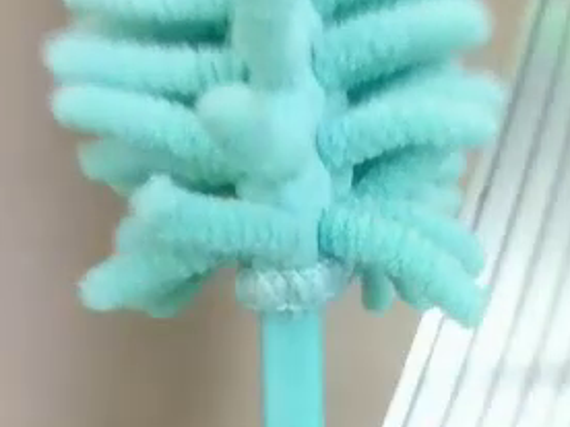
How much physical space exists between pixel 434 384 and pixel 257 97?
1.558 ft

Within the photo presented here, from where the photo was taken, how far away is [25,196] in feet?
1.11

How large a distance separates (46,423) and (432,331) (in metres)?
0.32

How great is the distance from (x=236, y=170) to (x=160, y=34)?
0.086ft

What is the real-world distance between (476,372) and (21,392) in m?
0.35

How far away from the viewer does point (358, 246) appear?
11.2cm

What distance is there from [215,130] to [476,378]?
0.49 metres

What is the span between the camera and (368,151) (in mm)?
113

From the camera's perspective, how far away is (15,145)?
34.3 cm

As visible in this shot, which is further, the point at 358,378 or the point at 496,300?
the point at 496,300

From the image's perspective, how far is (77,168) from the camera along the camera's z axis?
1.145ft

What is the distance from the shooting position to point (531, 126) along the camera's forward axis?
60.8 cm

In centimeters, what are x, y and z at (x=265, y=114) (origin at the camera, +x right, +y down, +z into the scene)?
(-0.3, -1.4, 10.3)

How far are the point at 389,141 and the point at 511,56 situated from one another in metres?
0.35

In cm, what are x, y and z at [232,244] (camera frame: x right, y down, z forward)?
(-0.8, 0.4, 10.8)

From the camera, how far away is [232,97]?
0.10 meters

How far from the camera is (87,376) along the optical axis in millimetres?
333

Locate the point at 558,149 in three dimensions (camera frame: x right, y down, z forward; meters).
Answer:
(0.232, -0.060, 0.612)

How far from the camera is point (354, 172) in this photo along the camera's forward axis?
11.8 centimetres
